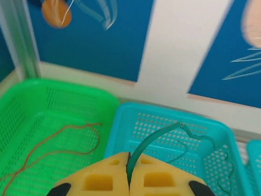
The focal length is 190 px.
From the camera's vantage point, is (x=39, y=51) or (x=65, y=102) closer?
(x=39, y=51)

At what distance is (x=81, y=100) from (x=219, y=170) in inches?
14.04

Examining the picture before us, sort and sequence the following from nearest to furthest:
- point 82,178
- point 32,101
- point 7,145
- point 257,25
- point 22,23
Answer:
point 82,178, point 257,25, point 22,23, point 7,145, point 32,101

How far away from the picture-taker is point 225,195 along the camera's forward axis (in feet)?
1.193

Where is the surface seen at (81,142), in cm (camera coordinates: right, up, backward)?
(-11.9, -10.7, -45.0)

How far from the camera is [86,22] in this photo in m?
0.365

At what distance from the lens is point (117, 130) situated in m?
0.369

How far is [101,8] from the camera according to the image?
1.120ft

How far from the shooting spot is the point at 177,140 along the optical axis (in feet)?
1.499

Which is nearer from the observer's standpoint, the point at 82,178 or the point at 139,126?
the point at 82,178

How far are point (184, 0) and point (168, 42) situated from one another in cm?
8.3

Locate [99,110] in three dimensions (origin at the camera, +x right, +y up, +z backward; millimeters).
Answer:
(-79, -32, -473)

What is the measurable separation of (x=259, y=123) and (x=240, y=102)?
98 millimetres

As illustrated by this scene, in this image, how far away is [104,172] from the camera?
7.2 centimetres

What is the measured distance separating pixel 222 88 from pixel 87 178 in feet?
1.389

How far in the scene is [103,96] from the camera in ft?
1.478

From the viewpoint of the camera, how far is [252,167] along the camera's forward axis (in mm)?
363
